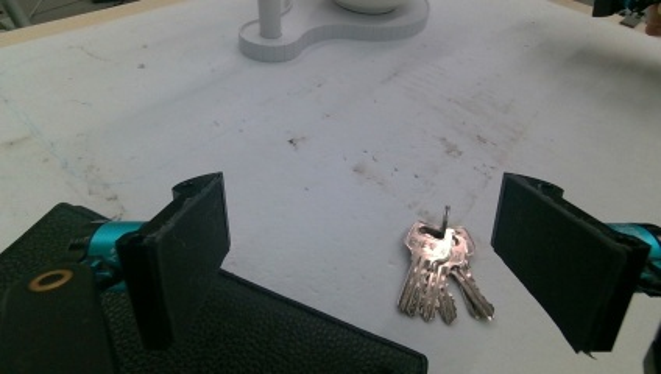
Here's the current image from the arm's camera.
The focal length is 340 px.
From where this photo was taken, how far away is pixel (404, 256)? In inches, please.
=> I'd estimate 7.4 inches.
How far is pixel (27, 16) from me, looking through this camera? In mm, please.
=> That's 1553 millimetres.
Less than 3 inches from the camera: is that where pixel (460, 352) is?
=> No.
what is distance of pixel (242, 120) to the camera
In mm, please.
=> Roughly 249 millimetres.
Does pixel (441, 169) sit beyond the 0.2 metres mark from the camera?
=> Yes.
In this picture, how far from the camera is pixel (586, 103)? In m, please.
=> About 0.313 metres from the camera.
